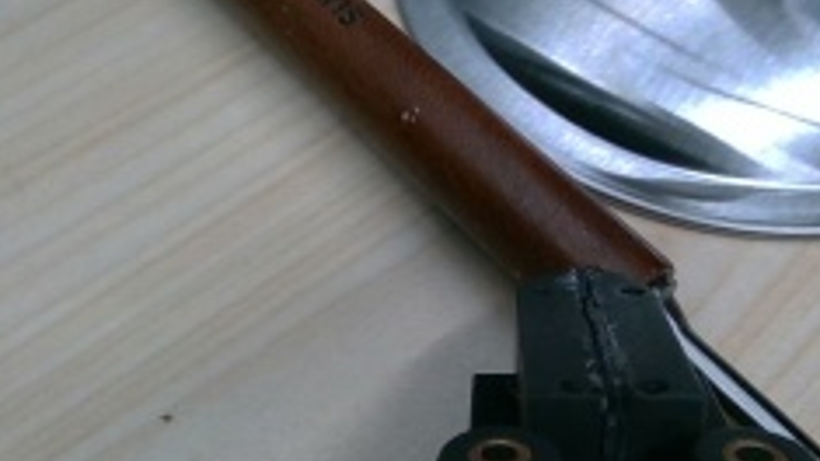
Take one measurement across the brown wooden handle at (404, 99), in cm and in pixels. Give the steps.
Physical span ≈ 1.5 cm
Opposite edges: (378, 131), (435, 65)
Apparent span = √((435 - 378)² + (131 - 65)²) = 87 px
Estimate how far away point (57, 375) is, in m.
0.12
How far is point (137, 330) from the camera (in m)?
0.12
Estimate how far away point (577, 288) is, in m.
0.09
